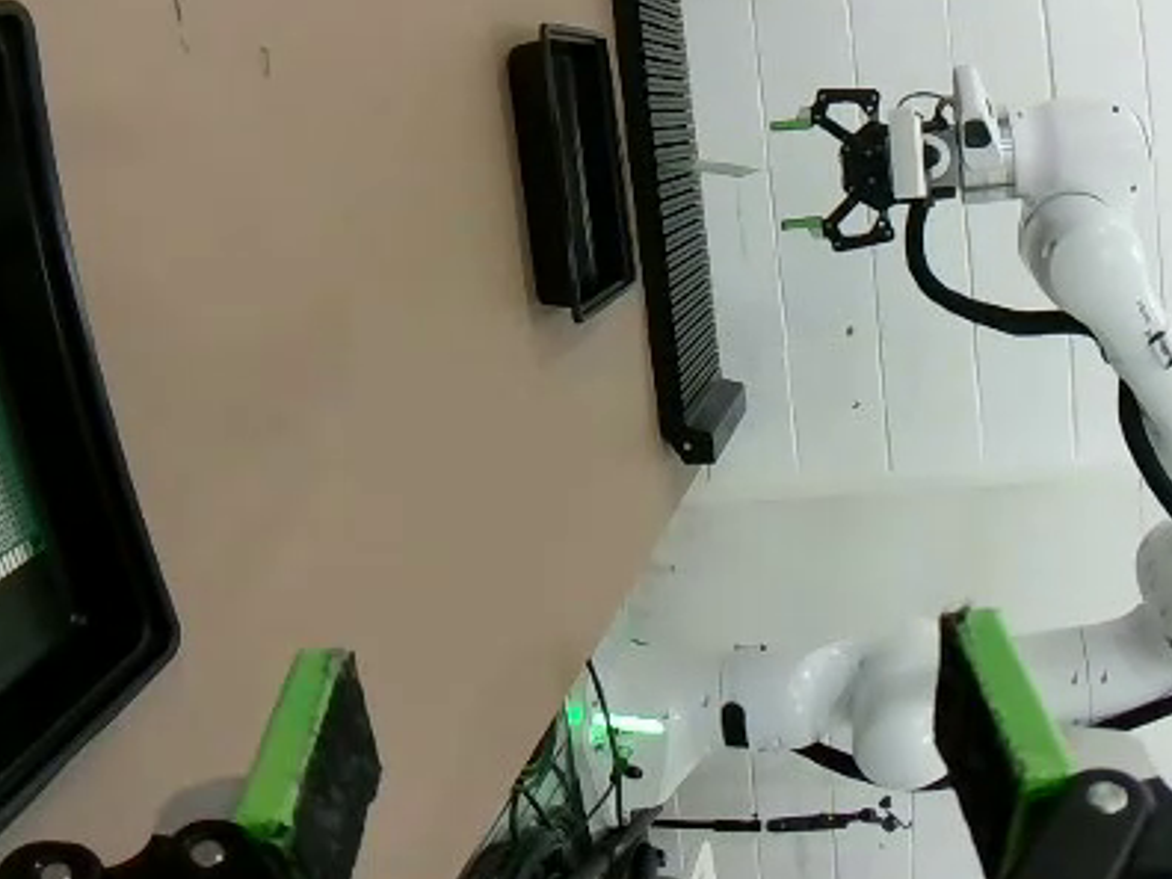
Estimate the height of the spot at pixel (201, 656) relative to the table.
0 mm.

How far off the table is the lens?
239 mm.

